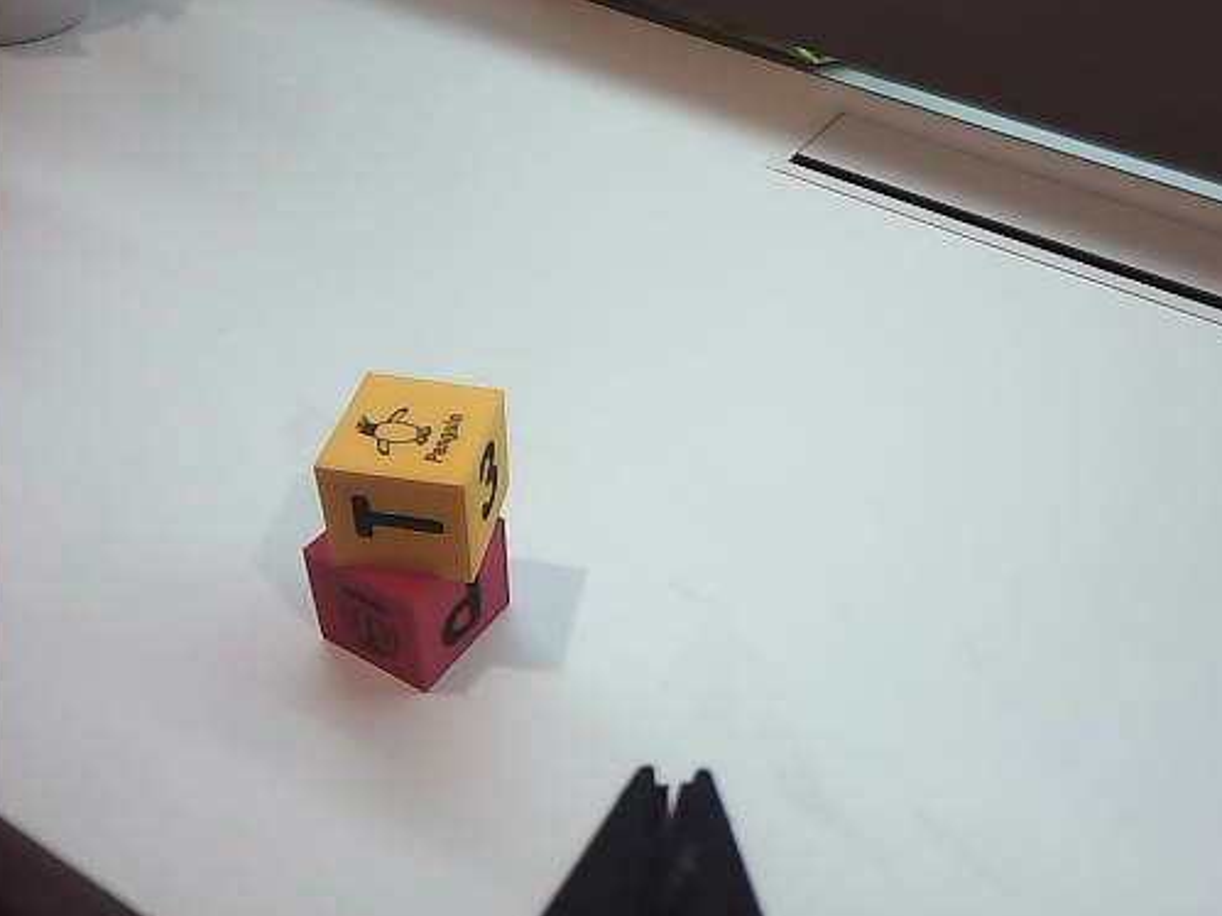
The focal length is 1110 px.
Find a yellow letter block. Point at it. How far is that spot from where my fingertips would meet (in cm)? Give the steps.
Where the fingertips would meet: pixel (676, 817), depth ~ 9.6 cm
Yellow letter block: pixel (410, 471), depth ~ 36.3 cm
Forward = object depth - fingertip depth = 36.3 - 9.6 = 26.7 cm
Right of the fingertips ~ -11.1 cm
Down from the fingertips ~ -0.9 cm
Total distance = sqrt(forward**2 + right**2 + down**2) = sqrt(26.7**2 + (-11.1)**2 + (-0.9)**2) = 28.9 cm
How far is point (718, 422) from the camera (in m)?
0.545
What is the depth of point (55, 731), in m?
0.386
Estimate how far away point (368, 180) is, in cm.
67.7
